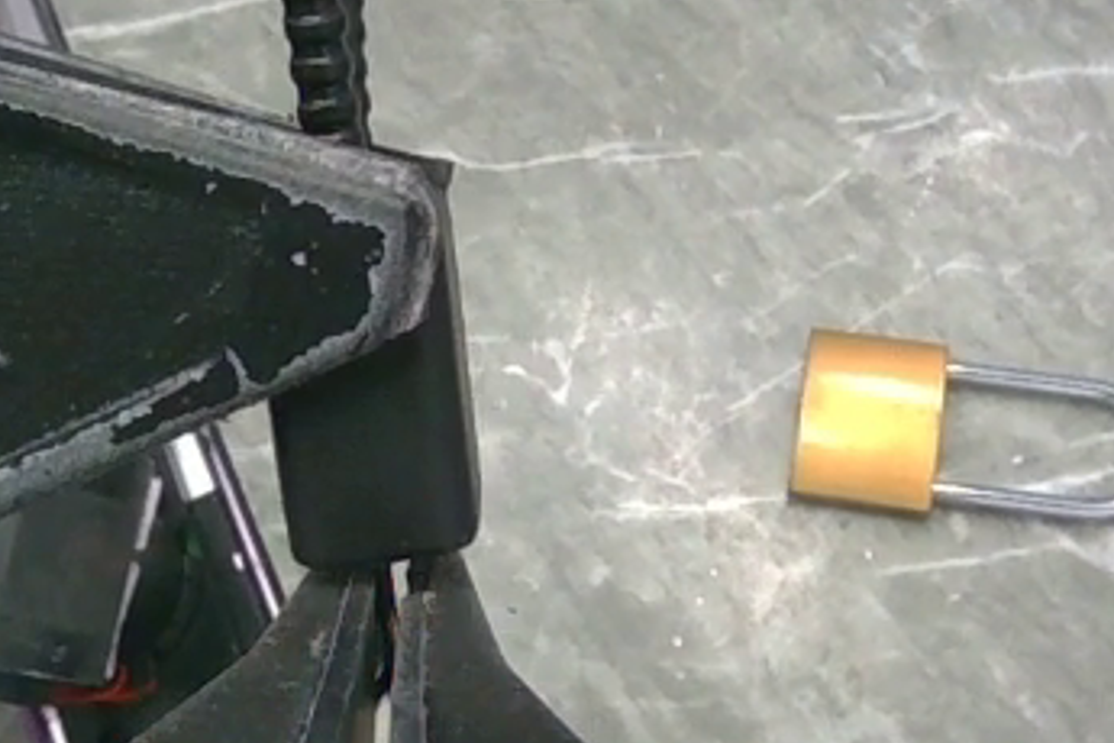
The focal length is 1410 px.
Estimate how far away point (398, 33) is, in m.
0.545
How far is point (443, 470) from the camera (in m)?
0.124
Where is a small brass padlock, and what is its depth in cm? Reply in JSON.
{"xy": [873, 379], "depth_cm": 45.7}
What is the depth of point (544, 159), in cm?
52.0
